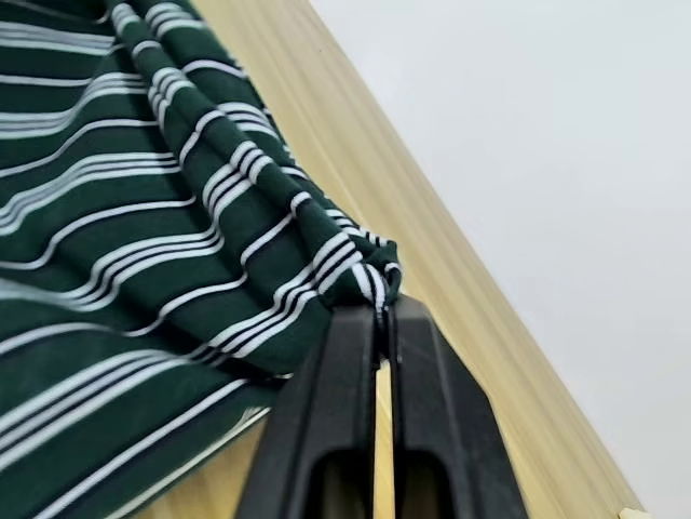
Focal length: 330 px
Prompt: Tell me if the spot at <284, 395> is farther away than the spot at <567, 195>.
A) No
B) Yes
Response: A) No

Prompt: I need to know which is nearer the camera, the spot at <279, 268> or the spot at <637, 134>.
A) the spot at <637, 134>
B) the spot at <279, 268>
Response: B) the spot at <279, 268>

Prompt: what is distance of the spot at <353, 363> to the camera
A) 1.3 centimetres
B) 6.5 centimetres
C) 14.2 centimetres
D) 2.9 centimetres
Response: B) 6.5 centimetres

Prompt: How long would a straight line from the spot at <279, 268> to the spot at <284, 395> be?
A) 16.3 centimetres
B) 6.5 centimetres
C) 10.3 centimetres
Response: B) 6.5 centimetres

